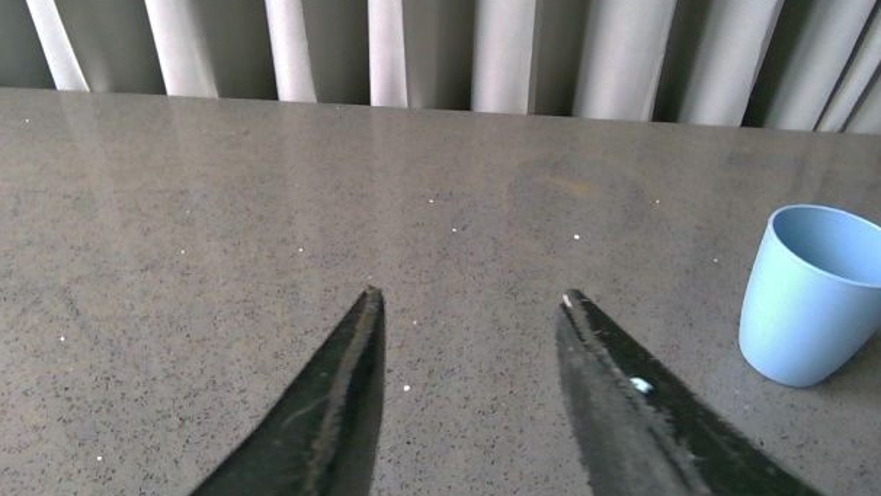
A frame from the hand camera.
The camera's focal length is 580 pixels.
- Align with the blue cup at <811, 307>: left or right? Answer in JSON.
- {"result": "right"}
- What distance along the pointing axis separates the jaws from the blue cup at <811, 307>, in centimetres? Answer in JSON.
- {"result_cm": 18}
